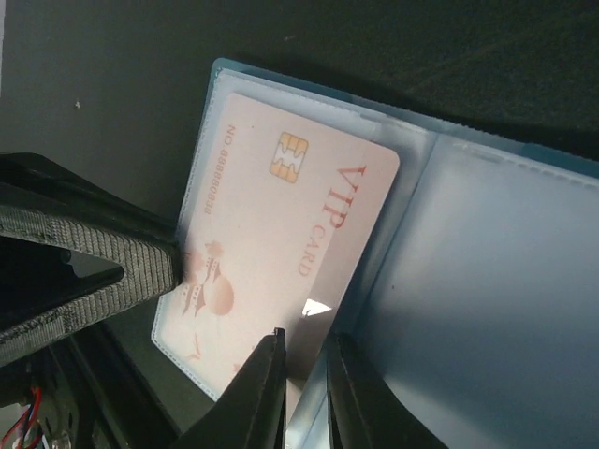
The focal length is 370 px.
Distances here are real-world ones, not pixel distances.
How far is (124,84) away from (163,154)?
5.7cm

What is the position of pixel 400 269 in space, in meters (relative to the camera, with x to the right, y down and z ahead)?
(0.024, 0.010, 0.084)

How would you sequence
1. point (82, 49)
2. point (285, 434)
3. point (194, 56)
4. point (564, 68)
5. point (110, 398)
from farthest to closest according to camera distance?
point (82, 49) > point (110, 398) > point (194, 56) > point (285, 434) > point (564, 68)

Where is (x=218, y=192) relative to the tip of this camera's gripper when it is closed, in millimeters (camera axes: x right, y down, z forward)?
(-26, -43, 14)

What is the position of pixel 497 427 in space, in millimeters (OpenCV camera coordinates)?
(41, 41, 73)

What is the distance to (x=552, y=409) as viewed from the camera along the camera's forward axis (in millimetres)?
68

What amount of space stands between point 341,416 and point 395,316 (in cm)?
2.6

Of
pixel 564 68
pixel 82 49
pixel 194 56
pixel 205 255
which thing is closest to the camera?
pixel 564 68

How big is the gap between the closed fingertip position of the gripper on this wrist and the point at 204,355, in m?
0.038

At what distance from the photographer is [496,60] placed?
0.243ft

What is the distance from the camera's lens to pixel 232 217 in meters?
0.106

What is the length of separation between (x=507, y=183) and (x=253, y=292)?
0.221ft

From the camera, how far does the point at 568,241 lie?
66 mm

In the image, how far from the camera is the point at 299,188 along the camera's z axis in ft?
0.303

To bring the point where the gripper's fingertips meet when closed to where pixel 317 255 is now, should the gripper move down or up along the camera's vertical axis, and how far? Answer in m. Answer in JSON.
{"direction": "up", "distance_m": 0.026}

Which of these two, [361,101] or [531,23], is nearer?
[531,23]

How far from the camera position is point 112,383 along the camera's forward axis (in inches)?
8.27

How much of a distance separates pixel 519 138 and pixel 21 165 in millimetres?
149

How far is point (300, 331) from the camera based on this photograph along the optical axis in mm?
93

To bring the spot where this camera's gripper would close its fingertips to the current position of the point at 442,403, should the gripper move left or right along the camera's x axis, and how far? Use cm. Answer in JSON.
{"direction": "right", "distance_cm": 2.9}

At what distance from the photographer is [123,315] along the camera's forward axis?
7.74 inches

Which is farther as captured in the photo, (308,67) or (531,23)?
(308,67)

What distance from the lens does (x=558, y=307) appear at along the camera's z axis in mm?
67

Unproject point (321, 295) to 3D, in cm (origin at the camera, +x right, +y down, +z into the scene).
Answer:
(0.6, 1.7, 8.9)

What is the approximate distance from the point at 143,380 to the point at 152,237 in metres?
0.106

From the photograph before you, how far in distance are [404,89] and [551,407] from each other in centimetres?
7.3
